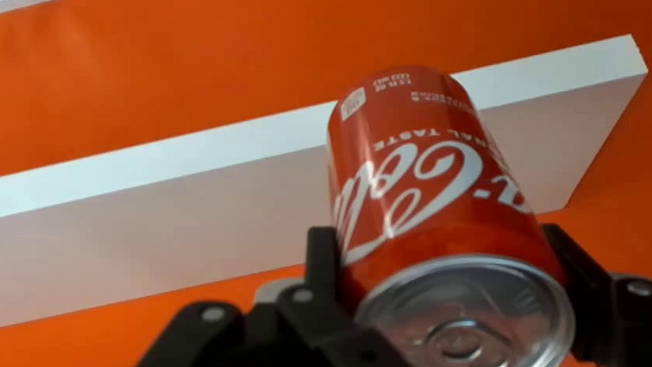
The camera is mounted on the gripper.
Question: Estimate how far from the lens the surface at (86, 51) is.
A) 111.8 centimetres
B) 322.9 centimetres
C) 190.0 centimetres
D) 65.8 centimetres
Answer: D

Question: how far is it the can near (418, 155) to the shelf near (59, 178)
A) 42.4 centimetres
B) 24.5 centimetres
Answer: B

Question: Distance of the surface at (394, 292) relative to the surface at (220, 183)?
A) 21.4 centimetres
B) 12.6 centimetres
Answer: A

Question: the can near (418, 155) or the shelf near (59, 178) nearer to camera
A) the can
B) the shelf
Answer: A

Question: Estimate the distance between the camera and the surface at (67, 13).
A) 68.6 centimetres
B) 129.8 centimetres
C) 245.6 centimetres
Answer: A

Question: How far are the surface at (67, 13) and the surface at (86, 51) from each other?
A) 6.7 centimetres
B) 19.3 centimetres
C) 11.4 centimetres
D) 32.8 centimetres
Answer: A

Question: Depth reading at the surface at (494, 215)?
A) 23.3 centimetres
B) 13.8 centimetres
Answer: B

